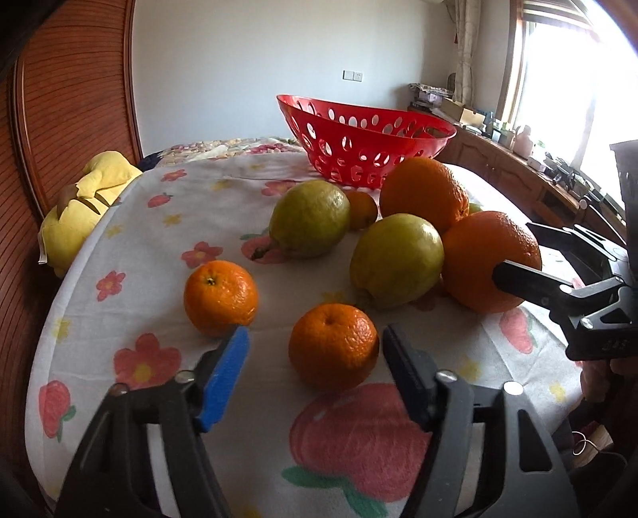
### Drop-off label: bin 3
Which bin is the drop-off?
Bin 3

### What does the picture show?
Black grippers reach toward oranges and yellow-green fruit on a patterned cloth, with a red basket behind them in a bright room.

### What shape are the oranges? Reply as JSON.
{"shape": "round"}

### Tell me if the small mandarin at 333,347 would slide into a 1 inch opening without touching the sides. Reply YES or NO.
NO

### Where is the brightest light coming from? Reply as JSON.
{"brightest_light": "window at the upper right"}

